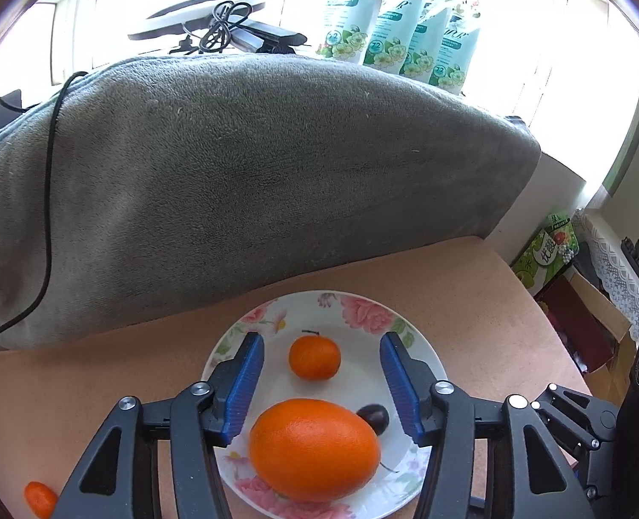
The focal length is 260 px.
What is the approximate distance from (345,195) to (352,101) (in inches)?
2.61

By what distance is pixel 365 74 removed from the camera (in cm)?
13.1

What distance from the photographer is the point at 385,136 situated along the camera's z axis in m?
0.16

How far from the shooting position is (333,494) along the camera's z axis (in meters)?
0.10

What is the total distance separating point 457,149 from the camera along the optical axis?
0.633 feet

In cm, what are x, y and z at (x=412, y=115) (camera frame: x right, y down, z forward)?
(6.3, -9.9, 15.2)

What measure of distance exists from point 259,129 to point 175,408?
0.410ft

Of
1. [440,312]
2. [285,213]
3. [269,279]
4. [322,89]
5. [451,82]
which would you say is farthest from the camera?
[451,82]

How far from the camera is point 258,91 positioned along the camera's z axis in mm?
108

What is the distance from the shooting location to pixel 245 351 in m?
0.10

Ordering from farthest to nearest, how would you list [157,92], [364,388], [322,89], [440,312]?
[440,312], [364,388], [322,89], [157,92]

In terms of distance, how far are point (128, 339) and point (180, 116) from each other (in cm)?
18.1

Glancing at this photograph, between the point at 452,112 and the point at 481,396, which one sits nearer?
the point at 452,112

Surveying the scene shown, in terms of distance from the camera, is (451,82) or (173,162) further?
(451,82)

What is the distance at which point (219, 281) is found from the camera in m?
0.17

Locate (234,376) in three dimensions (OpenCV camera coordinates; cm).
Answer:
(-3.1, 4.2, 8.5)

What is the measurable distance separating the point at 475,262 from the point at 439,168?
0.18m

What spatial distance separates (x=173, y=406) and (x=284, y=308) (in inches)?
5.41

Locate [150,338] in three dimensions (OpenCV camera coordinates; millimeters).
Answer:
(-141, 64, 177)

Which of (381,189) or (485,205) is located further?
(485,205)

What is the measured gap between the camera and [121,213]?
4.20 inches

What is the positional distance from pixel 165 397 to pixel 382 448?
0.17 meters

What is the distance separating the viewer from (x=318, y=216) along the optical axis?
7.04 inches
